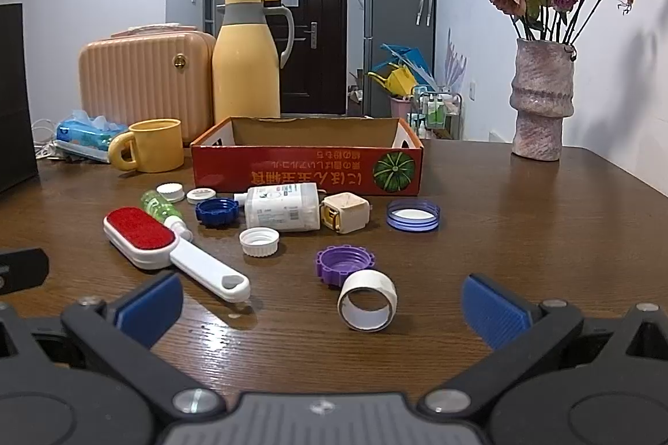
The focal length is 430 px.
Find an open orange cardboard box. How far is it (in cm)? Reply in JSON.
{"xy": [306, 162], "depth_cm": 59.8}
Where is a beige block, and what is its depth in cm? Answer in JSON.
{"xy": [346, 213], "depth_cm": 49.0}
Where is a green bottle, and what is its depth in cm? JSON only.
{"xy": [158, 204], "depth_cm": 49.3}
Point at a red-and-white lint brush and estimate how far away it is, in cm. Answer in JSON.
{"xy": [168, 249], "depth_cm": 40.3}
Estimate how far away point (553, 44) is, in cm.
71.6
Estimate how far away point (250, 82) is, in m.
0.832
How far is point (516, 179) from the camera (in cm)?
68.6
